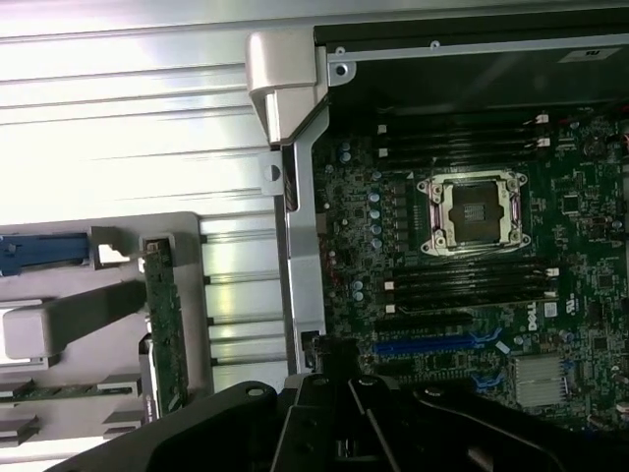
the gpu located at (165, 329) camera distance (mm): 308
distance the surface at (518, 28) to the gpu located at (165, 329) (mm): 310
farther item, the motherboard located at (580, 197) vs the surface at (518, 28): motherboard located at (580, 197)
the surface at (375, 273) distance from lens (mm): 353
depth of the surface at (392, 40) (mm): 200
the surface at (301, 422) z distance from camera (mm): 85
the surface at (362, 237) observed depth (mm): 352
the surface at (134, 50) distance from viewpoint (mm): 361
